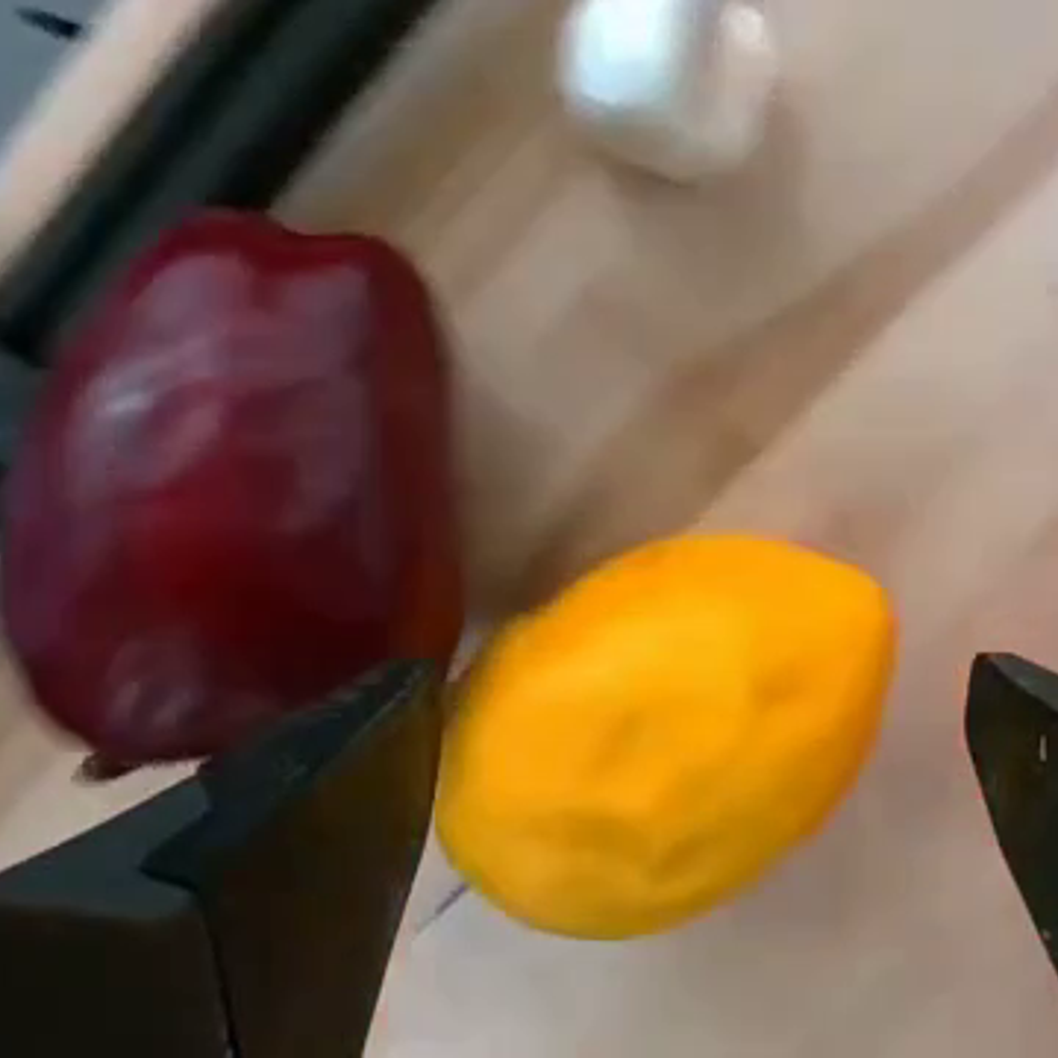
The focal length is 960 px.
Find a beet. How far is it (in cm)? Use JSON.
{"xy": [233, 483], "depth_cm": 12.3}
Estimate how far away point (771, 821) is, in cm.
12.7
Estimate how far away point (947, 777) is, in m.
0.17
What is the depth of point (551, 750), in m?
0.13
